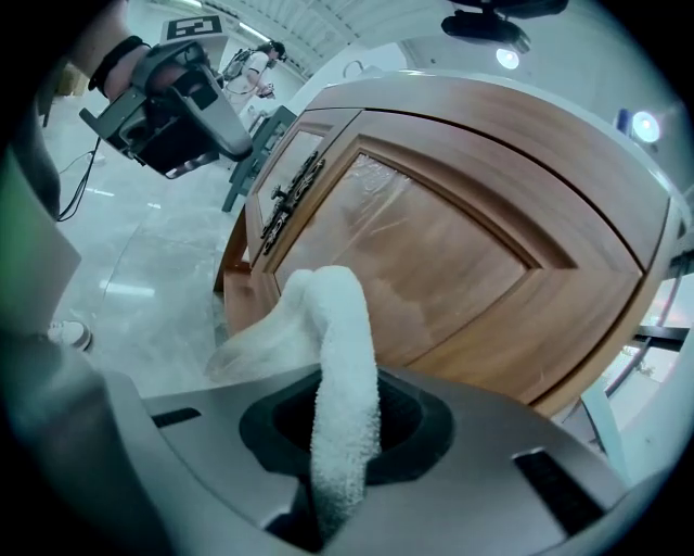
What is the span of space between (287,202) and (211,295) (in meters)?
0.604

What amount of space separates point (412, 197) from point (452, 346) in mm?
99

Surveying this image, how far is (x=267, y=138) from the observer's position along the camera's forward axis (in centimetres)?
75.9

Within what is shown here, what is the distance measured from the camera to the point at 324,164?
0.168 meters

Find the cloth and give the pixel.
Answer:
(342, 348)

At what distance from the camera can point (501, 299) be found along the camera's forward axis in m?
0.063

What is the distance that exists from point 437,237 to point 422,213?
0.067 ft

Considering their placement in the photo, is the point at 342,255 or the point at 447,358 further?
the point at 342,255

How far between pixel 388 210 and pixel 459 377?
4.56 inches

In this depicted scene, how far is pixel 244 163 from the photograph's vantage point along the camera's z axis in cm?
79.9

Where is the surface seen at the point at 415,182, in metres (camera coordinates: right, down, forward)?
(0.047, -0.069, 0.104)

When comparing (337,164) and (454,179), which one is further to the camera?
(337,164)

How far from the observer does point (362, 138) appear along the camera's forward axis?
0.456ft

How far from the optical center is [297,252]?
18.3 centimetres

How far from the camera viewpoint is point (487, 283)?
0.230 feet

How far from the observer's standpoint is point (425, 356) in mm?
82

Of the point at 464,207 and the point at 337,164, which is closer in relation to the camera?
the point at 464,207

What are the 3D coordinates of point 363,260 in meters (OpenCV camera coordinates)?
(0.010, -0.014, 0.122)
